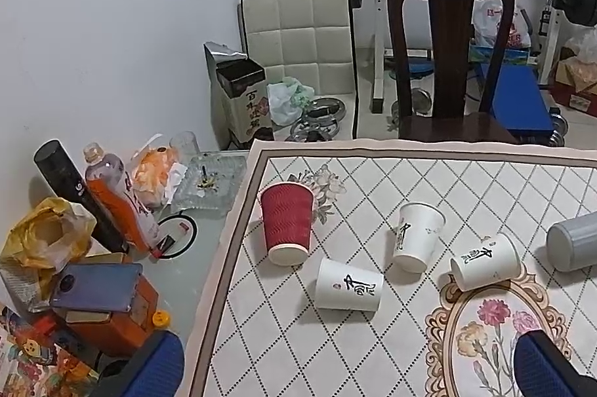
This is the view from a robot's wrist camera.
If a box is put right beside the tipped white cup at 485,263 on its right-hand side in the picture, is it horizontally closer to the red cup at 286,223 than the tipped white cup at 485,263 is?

no

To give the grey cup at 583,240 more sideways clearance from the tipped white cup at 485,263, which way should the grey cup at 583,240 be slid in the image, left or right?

right

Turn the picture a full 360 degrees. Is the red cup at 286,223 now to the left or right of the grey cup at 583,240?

left

